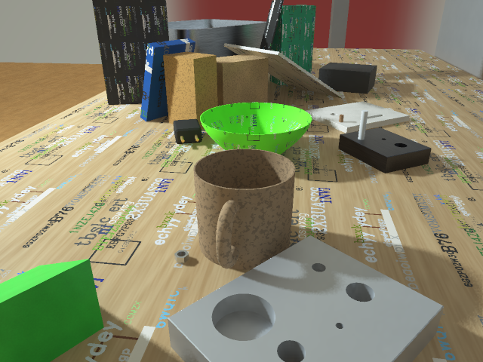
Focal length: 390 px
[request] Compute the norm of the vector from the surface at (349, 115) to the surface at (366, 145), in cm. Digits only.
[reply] 16.3
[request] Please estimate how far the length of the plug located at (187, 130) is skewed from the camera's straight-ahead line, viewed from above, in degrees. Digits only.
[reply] 12
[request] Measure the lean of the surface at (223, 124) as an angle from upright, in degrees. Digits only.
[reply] 39
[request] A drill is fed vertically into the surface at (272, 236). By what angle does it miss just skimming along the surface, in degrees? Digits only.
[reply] 1
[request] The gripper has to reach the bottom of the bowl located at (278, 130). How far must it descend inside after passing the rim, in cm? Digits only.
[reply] 4.1
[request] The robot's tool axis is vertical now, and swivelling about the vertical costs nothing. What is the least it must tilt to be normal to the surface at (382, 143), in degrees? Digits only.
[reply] 0
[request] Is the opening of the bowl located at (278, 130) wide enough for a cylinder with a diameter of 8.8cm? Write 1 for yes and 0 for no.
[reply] 1
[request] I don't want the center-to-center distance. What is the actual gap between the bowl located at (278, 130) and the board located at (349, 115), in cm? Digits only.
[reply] 9.1
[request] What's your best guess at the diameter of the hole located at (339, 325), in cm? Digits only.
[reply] 0.4
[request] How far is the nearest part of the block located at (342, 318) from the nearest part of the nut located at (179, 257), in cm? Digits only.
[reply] 5.9
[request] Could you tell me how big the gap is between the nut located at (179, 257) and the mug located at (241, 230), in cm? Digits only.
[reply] 1.1
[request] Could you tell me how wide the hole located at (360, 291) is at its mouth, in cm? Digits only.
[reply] 1.7
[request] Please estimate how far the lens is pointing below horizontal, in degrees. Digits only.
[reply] 26
